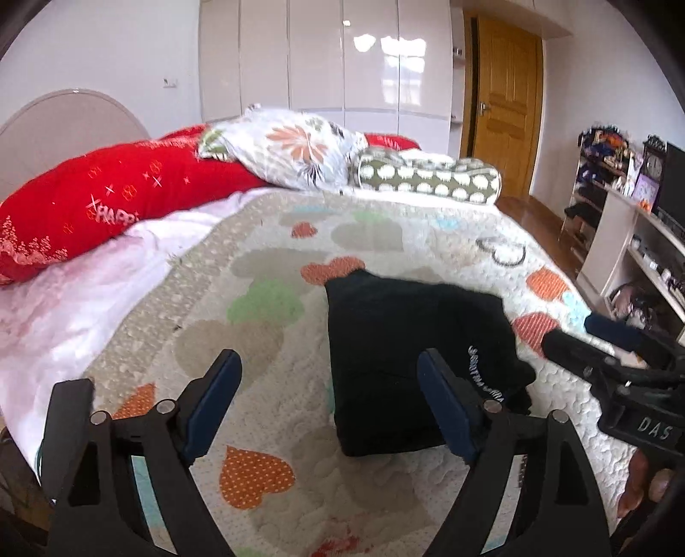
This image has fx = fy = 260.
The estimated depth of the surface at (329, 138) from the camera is 29 inches.
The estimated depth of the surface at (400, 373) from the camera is 8 inches.
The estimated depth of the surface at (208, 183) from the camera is 24 inches.
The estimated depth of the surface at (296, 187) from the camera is 26 inches.
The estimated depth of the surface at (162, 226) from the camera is 21 inches.
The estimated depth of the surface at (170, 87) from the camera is 55 inches.
